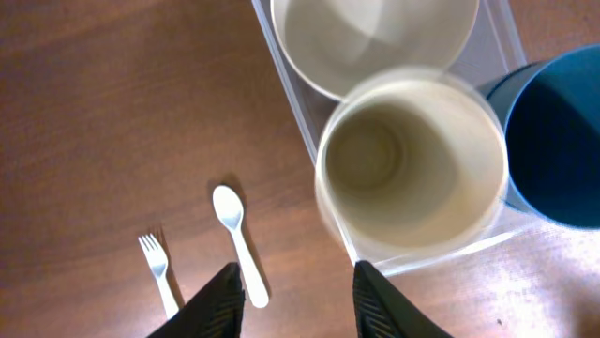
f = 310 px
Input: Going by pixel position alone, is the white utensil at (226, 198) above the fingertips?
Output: Yes.
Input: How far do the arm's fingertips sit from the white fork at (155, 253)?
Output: Around 35.0cm.
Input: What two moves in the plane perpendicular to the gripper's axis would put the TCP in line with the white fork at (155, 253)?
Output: Left by 18.5cm, down by 19.3cm.
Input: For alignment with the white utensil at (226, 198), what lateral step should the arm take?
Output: Left by 8.9cm.
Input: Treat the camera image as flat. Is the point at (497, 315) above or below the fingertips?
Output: Below.
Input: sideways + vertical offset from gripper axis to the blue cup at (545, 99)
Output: Right by 16.8cm, up by 2.5cm.
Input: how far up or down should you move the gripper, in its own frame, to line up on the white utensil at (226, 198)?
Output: Down by 12.0cm.
